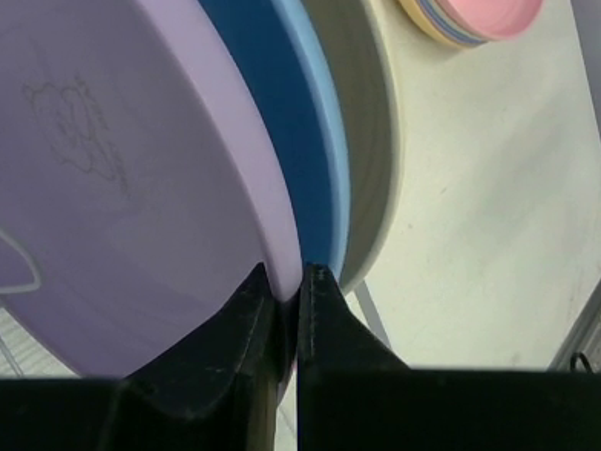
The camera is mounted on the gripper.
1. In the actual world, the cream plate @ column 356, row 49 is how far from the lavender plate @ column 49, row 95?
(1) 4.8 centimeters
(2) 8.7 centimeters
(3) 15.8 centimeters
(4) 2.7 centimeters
2
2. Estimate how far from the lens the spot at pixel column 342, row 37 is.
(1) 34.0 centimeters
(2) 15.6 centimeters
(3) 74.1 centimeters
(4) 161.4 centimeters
2
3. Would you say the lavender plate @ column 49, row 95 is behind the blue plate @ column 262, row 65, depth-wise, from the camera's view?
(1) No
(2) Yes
2
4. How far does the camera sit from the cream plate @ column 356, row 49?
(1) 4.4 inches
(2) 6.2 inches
2
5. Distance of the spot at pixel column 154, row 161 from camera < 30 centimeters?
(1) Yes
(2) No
1
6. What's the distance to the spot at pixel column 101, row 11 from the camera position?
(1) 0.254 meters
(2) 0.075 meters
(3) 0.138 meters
3
